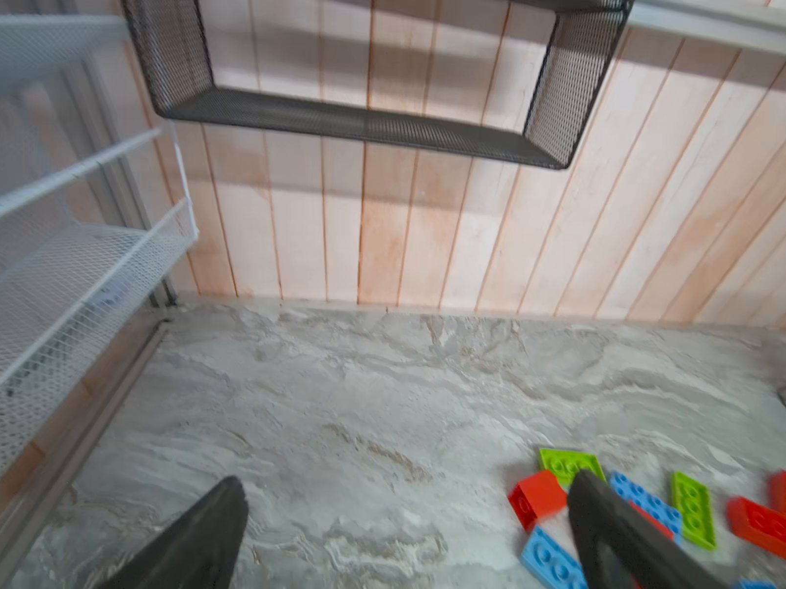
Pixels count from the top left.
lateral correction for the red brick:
right
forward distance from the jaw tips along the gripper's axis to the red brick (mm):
135
